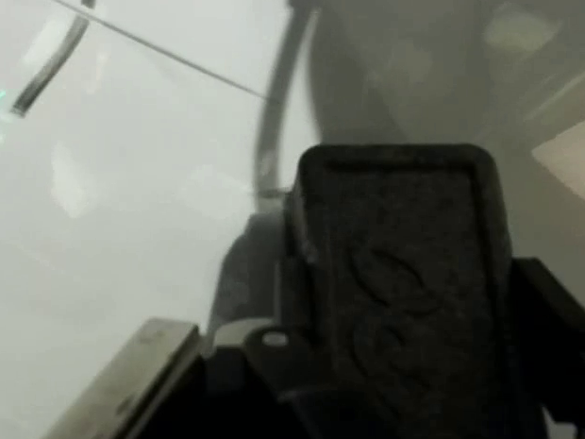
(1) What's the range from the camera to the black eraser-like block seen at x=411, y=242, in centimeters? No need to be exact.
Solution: approximately 16 centimeters
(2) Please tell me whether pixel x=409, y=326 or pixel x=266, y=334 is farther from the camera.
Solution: pixel x=409, y=326
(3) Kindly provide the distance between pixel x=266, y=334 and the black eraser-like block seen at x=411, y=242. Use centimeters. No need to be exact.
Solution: approximately 5 centimeters
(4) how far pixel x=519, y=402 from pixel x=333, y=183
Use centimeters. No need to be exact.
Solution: approximately 7 centimeters
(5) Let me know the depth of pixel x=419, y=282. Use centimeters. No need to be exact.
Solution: approximately 16 centimeters
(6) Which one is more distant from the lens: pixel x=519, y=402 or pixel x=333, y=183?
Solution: pixel x=333, y=183
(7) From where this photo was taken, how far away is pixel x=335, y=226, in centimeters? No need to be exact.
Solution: approximately 16 centimeters
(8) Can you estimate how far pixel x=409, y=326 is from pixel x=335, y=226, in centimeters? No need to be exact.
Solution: approximately 3 centimeters
